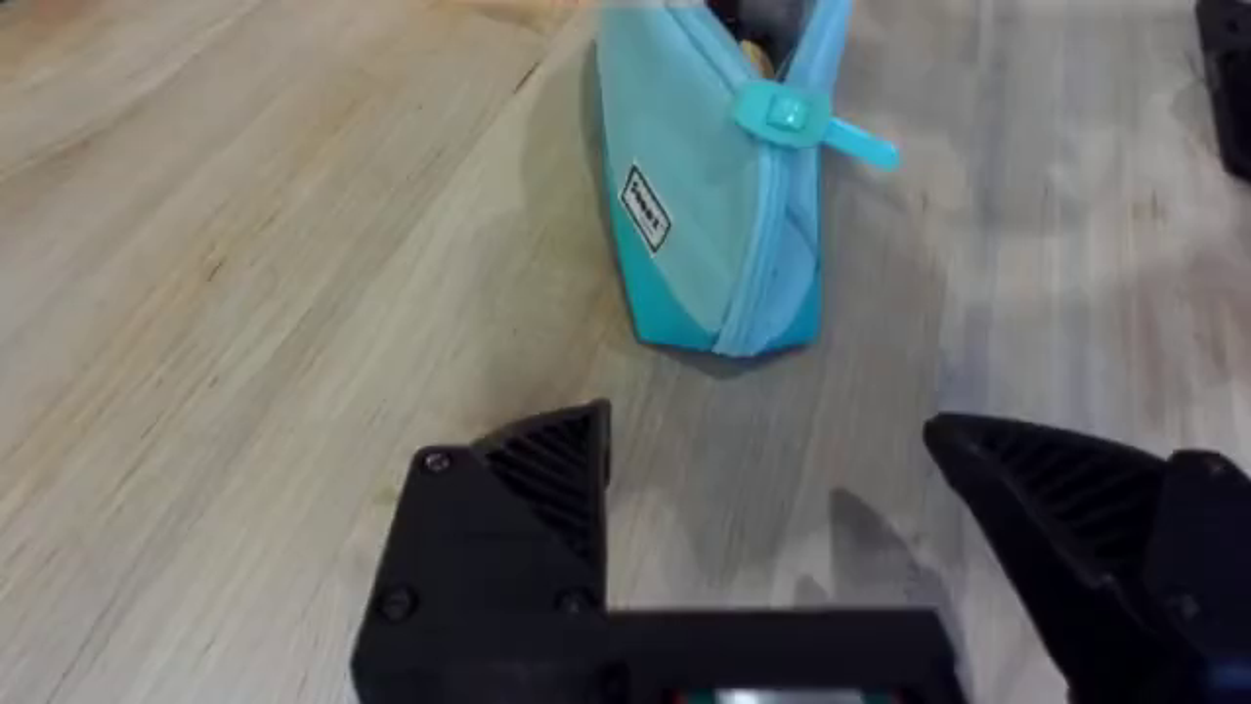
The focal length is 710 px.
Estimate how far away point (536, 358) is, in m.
0.279
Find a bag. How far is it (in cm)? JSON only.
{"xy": [718, 130], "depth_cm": 24.0}
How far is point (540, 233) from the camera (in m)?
0.312
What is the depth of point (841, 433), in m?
0.283
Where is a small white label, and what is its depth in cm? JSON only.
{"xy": [640, 202], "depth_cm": 27.9}
